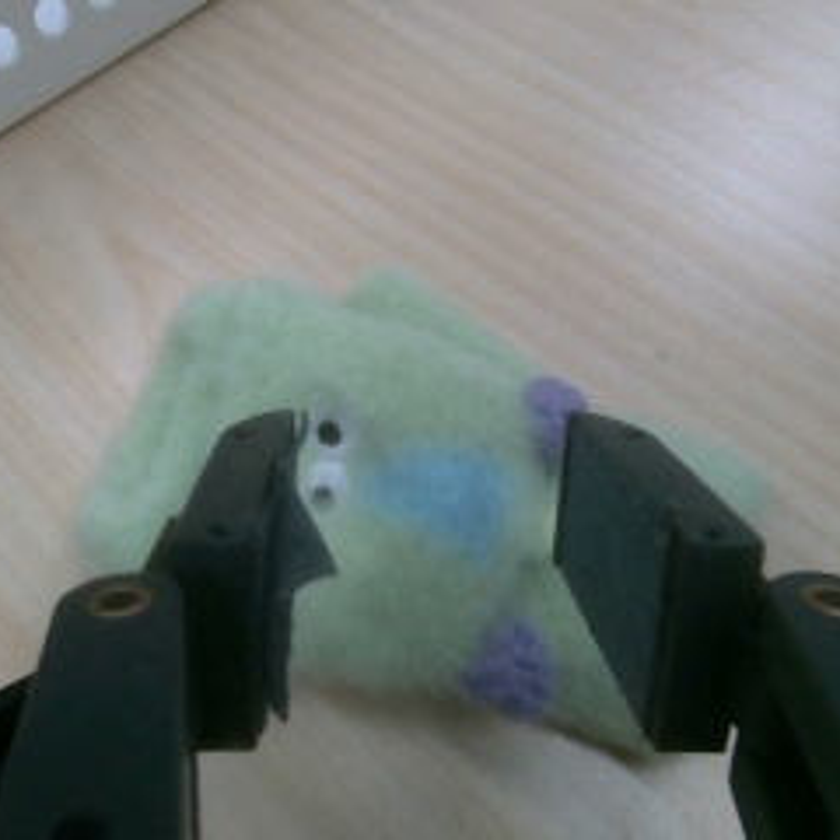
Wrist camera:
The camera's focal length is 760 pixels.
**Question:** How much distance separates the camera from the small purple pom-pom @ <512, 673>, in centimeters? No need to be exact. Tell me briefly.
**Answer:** The estimated depth of the small purple pom-pom @ <512, 673> from the camera is 12 centimeters.

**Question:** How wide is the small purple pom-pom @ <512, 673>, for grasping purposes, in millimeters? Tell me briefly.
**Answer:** Side to side, the width of the small purple pom-pom @ <512, 673> is about 12 millimeters.

